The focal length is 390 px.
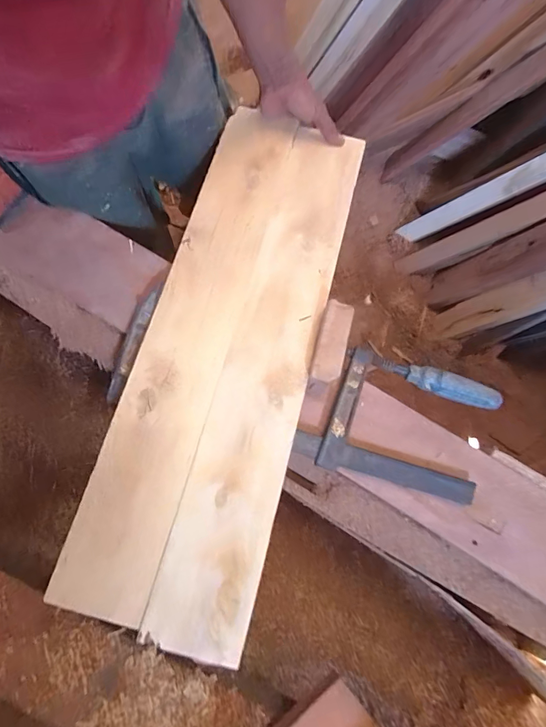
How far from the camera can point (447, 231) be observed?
1.268 meters

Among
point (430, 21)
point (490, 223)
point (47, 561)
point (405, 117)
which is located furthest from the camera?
point (405, 117)

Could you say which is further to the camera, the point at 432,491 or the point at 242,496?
the point at 432,491

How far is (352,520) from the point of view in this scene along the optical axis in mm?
565

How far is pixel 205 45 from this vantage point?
0.545 meters

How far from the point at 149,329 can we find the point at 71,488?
0.402 m

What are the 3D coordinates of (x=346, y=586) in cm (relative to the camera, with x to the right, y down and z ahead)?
(14.5, 44.8, 76.4)

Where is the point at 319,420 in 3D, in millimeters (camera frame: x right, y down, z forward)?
(63, 79, 528)

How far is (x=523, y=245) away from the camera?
107.9 centimetres

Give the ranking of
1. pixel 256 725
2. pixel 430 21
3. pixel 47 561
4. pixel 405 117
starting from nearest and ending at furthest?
pixel 256 725 → pixel 47 561 → pixel 430 21 → pixel 405 117

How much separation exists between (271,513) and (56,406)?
499 millimetres

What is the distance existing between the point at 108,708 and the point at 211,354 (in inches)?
17.54

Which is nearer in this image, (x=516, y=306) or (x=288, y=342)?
(x=288, y=342)

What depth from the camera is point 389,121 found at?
1.484m

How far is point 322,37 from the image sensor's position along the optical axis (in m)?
1.089

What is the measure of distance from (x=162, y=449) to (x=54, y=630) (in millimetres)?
267

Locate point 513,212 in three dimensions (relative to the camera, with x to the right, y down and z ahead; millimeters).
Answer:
(648, -407, 1111)

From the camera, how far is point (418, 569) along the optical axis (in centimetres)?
57.9

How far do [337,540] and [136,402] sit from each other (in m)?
0.535

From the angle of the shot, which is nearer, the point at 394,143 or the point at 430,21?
the point at 430,21

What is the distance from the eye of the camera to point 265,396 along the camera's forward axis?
1.589 ft

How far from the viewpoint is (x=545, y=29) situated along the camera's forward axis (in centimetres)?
114.5

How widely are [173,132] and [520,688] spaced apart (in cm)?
114.3
